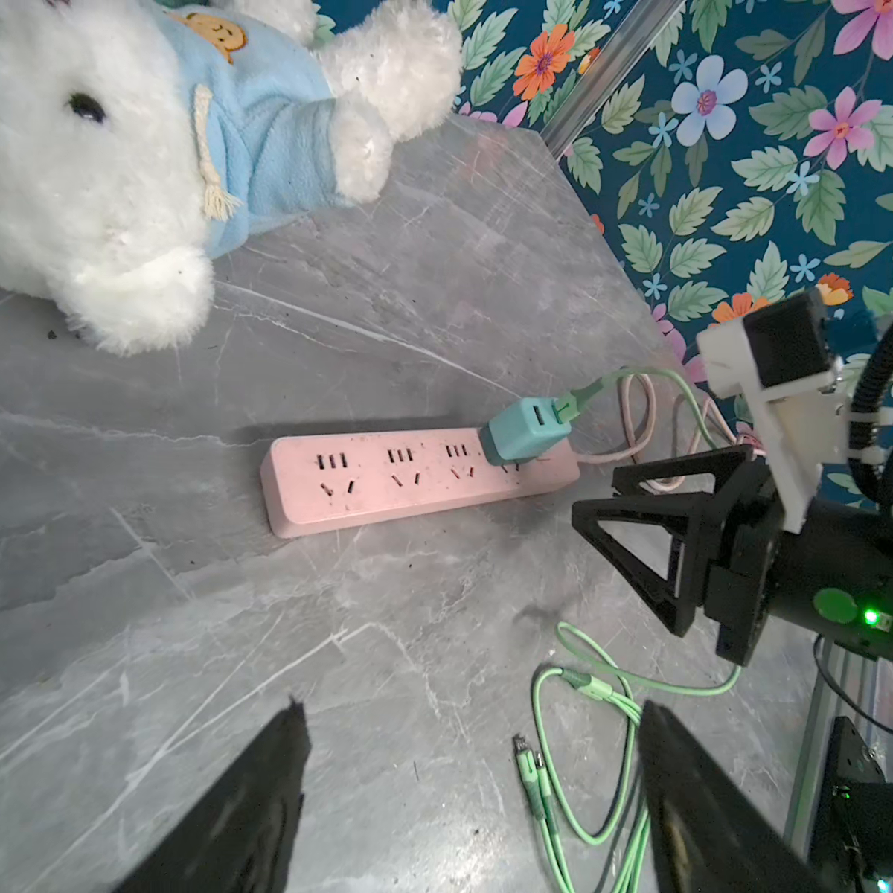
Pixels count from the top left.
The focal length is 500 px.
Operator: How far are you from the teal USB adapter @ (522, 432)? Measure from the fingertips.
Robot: Approximately 9in.
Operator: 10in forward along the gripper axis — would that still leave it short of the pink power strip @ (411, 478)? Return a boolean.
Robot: false
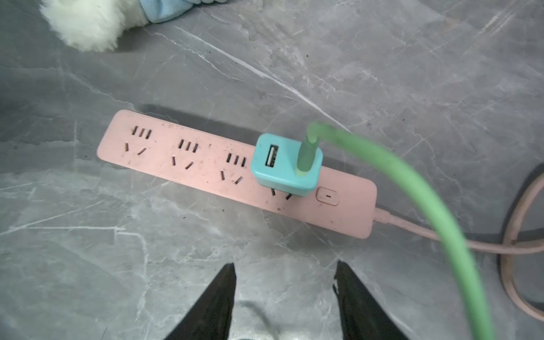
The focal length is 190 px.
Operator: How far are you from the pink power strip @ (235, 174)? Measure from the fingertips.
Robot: Approximately 3in.
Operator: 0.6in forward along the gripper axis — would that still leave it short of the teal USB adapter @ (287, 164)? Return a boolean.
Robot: true
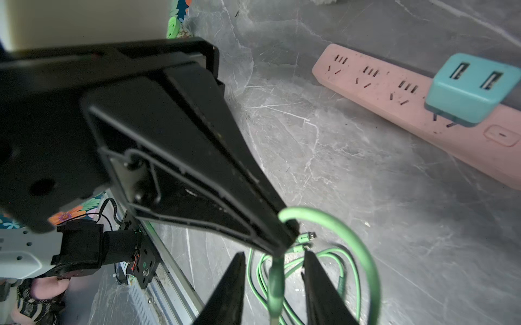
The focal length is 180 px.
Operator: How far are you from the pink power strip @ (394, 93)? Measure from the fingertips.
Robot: Approximately 8in.
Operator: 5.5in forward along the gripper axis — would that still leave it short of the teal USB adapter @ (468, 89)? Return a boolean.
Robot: false
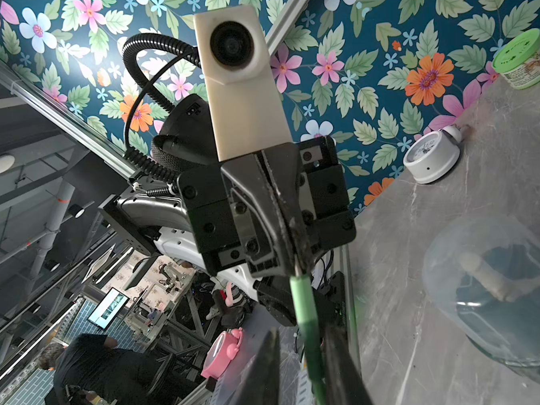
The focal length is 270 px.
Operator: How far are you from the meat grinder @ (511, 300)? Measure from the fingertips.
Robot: Approximately 6in.
